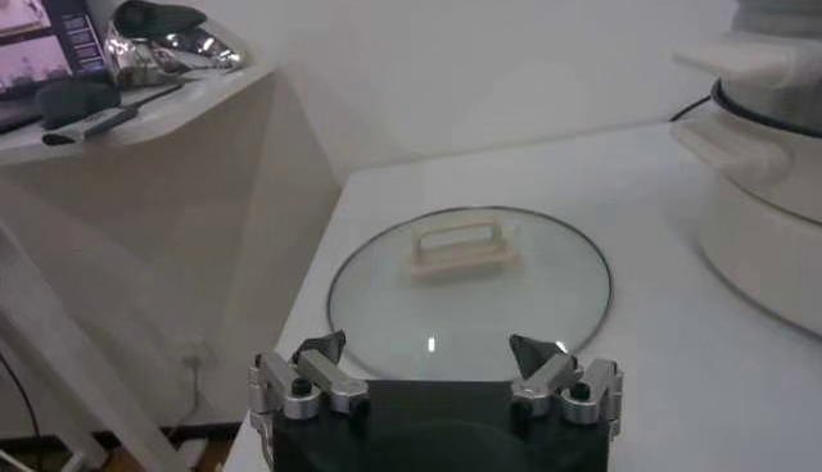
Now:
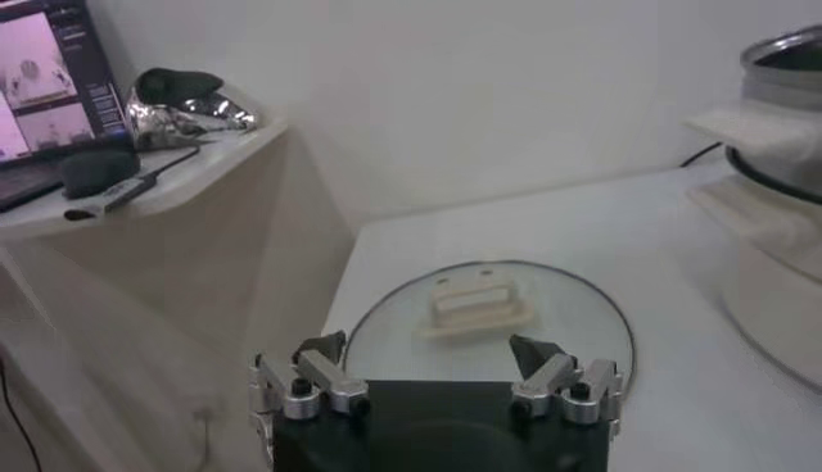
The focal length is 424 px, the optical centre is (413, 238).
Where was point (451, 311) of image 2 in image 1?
[435, 247]
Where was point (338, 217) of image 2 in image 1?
[326, 165]
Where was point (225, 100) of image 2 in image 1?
[209, 37]
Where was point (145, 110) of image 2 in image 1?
[125, 46]
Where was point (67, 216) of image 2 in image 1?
[45, 140]
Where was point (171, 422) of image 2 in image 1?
[160, 370]
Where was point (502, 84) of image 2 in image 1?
[495, 29]
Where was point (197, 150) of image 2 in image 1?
[180, 86]
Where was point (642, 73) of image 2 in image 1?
[637, 22]
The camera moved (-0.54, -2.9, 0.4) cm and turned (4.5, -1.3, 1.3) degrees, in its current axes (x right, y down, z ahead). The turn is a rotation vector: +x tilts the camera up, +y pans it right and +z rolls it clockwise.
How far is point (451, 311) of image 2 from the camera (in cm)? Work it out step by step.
Match in image 1: (435, 247)
Lens distortion: small
Without the rotation = (435, 247) rotated by (-4.5, 1.3, -1.3) degrees = (445, 280)
Disparity in y = 280 - 311 = -31 px
Pixels from centre = 280 - 238 = 42 px
Depth = (focal length * move down - pixels from centre * move ahead) / disparity = (424 * (-2.9) - 42 * 0.4) / (-31) = (-1229.6 - 16.8) / (-31) = -1246.4 / (-31) = 40.2 cm
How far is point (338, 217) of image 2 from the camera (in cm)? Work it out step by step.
Match in image 1: (326, 165)
Lens distortion: small
Without the rotation = (326, 165) rotated by (-4.5, 1.3, -1.3) degrees = (336, 201)
Disparity in y = 201 - 217 = -16 px
Pixels from centre = 201 - 238 = -37 px
Depth = (focal length * move down - pixels from centre * move ahead) / disparity = (424 * (-2.9) - (-37) * 0.4) / (-16) = (-1229.6 - (-14.8)) / (-16) = -1214.8 / (-16) = 75.9 cm
